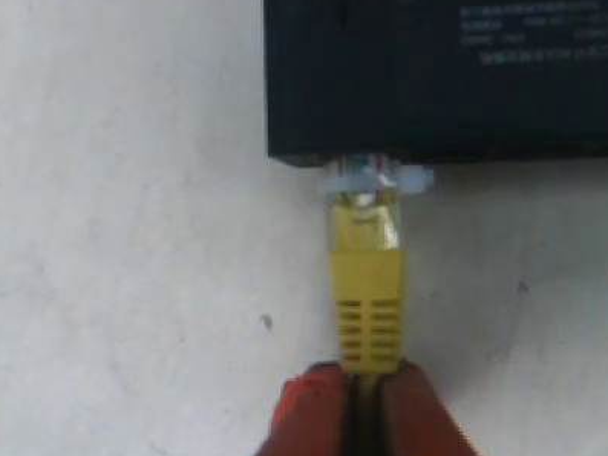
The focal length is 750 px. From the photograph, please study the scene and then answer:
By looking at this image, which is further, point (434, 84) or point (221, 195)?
point (221, 195)

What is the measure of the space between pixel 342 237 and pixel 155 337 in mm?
50

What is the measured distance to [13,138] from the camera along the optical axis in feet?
0.471

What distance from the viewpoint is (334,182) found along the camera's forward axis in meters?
0.106

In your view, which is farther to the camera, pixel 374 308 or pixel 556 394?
pixel 556 394

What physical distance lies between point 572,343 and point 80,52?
0.334 ft

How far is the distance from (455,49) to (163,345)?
7.6 centimetres

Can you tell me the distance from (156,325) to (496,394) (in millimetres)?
62

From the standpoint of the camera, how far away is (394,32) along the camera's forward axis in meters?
0.099

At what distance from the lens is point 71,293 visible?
0.142 m

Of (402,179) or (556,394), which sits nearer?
(402,179)

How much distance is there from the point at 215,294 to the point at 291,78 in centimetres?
5.0

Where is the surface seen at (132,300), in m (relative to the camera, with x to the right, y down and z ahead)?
(-0.031, 0.013, 0.140)

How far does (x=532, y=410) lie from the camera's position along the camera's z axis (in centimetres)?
12.8

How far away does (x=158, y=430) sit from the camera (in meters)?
0.140

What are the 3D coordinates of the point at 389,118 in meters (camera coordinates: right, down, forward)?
(0.011, -0.015, 0.099)

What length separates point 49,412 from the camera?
0.143m

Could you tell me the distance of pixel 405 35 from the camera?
9.9cm

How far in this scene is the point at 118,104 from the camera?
0.459 feet

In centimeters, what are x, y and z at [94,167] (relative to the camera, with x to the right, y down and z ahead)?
(-3.8, -1.1, 14.1)

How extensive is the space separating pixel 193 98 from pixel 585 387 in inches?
3.36
